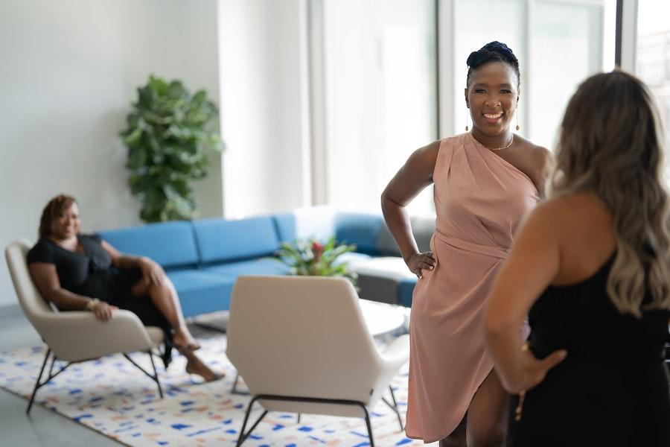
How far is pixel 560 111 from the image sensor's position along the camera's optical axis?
20.4ft

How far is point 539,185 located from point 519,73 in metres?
0.38

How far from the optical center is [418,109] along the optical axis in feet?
23.7

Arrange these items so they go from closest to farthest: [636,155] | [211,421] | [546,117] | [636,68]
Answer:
[636,155] → [211,421] → [636,68] → [546,117]

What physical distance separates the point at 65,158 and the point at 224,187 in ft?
4.79

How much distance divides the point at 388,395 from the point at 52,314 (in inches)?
74.4

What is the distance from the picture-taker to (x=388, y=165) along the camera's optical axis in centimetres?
757

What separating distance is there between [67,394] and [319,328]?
2.14m

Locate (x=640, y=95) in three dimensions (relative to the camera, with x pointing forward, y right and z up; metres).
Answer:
(1.54, 0.58, 0.24)

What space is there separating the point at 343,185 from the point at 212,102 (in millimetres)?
1517

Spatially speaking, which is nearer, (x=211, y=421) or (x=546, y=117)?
(x=211, y=421)

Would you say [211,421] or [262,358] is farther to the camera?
[211,421]

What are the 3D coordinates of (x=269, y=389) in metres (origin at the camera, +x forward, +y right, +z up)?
(3.40, -0.28, -0.69)

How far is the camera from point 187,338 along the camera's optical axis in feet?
15.8

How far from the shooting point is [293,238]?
7.04 metres

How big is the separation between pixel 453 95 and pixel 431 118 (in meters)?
0.41

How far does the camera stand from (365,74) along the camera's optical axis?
25.2 ft

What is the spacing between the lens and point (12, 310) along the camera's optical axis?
6973mm

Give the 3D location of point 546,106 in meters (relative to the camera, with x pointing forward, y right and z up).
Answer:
(6.28, 1.64, 0.91)

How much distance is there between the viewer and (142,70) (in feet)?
25.3

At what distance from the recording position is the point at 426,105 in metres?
7.14

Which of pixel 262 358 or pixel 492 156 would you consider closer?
pixel 492 156

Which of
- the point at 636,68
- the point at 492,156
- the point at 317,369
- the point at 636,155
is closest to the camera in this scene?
the point at 636,155
